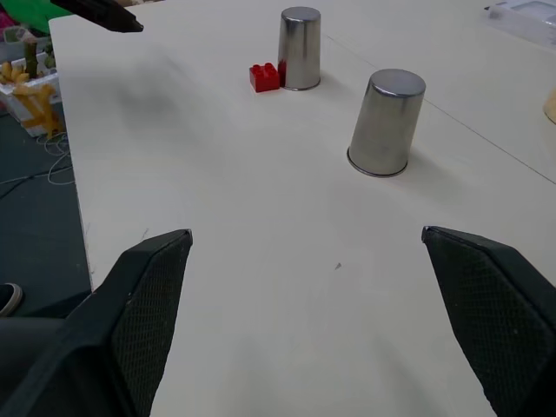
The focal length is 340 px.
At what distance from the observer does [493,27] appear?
563mm

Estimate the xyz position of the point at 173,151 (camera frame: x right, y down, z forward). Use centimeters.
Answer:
(-9.9, -5.6, 33.9)

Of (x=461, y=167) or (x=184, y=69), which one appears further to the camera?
(x=184, y=69)

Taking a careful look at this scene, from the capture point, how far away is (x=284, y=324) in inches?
8.36

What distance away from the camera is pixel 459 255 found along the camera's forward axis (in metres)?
0.085

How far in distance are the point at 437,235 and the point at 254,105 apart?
0.332 metres

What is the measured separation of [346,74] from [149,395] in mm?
448

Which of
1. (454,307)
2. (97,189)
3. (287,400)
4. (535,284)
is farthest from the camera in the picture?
(97,189)

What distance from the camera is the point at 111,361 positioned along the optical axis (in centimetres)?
5.8

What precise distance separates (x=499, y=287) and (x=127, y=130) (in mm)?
371

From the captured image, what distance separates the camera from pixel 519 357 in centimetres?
6.5

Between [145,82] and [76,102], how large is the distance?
85 mm

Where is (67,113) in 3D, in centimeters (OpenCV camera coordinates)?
(-23.6, -10.8, 38.8)

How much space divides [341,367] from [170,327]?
13.8 cm

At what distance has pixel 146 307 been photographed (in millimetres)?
69

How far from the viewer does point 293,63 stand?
0.401 m

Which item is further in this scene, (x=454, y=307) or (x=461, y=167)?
(x=461, y=167)

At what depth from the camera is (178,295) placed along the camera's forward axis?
92 mm

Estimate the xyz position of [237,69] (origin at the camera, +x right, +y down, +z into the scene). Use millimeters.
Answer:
(-48, -184, 454)

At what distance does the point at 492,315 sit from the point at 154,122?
1.212ft

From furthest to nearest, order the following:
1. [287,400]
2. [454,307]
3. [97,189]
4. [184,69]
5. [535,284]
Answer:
[184,69], [97,189], [287,400], [454,307], [535,284]

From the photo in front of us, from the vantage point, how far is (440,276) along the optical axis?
95mm

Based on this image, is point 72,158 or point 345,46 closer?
point 72,158
